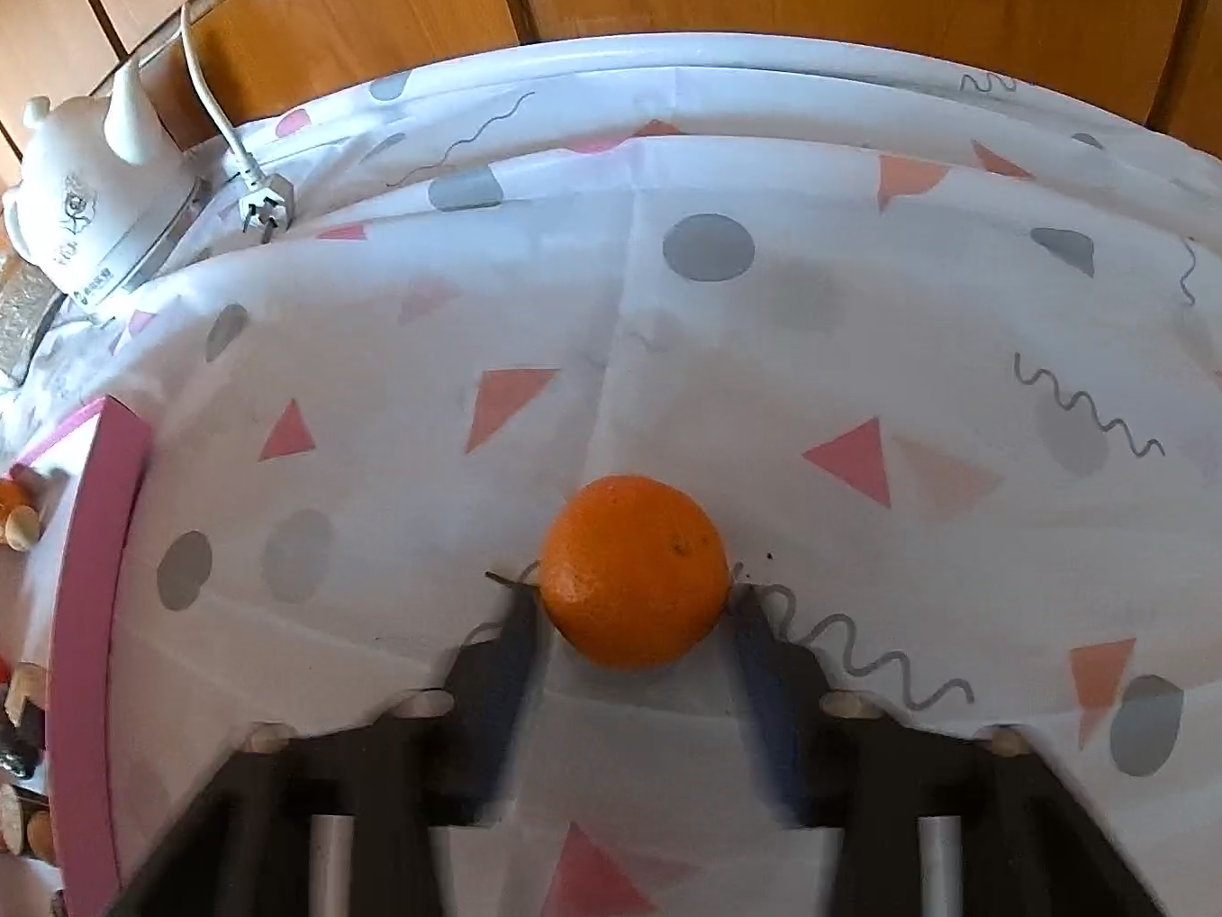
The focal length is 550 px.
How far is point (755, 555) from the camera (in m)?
0.130
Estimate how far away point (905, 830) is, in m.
0.050
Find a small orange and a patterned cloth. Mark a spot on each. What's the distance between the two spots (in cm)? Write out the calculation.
Small orange: pixel (634, 576), depth ~ 10.2 cm
Patterned cloth: pixel (984, 365), depth ~ 14.4 cm
Gap in the image plane ~ 11.9 cm
Depth gap = 14.4 - 10.2 = 4.2 cm
Distance = sqrt(gap in the image plane**2 + depth gap**2) = sqrt(11.9**2 + 4.2**2) = 12.6 cm
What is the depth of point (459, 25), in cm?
24.2
